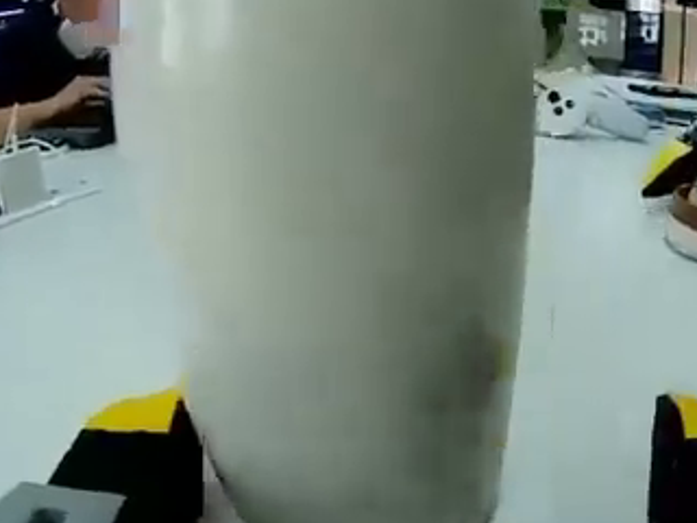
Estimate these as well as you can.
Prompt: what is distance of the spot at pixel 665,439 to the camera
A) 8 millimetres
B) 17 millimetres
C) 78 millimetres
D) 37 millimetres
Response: C

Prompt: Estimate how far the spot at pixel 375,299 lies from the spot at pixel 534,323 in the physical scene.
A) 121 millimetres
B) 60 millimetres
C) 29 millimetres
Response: A

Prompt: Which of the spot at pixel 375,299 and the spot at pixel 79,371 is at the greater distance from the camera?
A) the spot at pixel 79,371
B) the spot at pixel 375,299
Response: A

